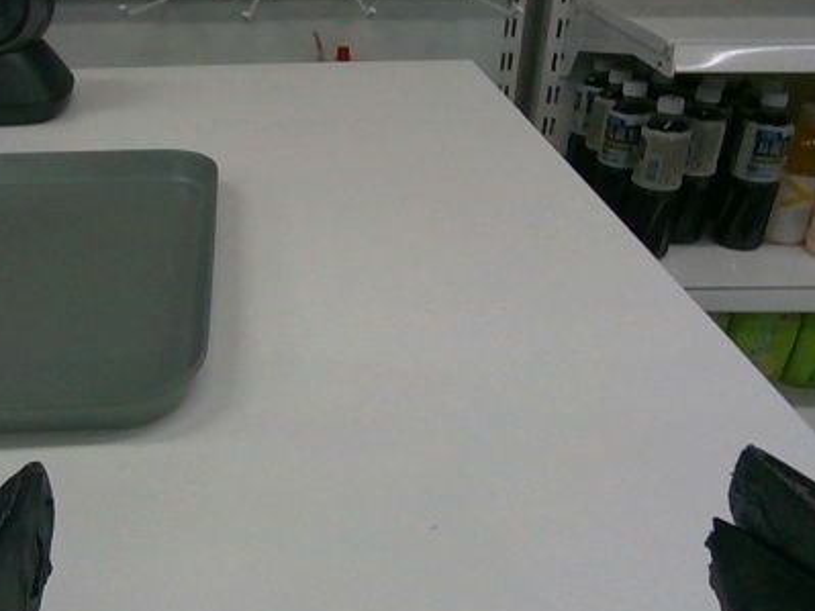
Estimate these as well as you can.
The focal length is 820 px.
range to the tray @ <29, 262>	0.420 m
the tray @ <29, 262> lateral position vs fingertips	Left by 0.158 m
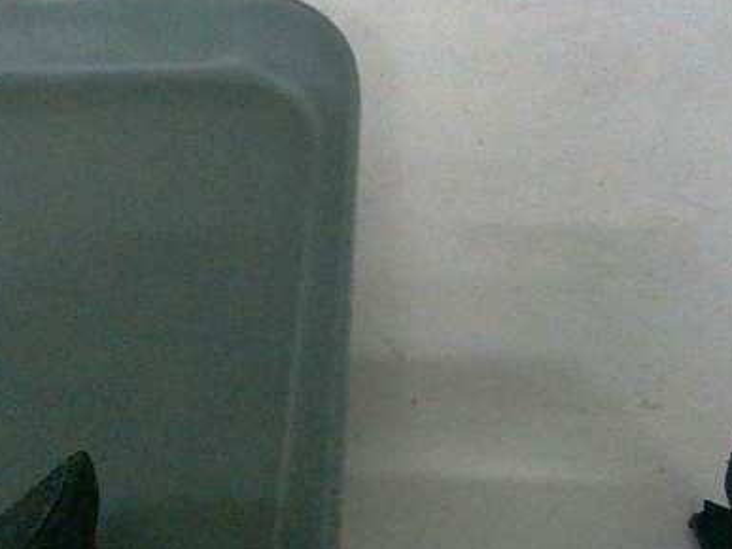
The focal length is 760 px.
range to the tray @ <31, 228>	0.144 m
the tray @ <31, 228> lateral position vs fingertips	Left by 0.068 m
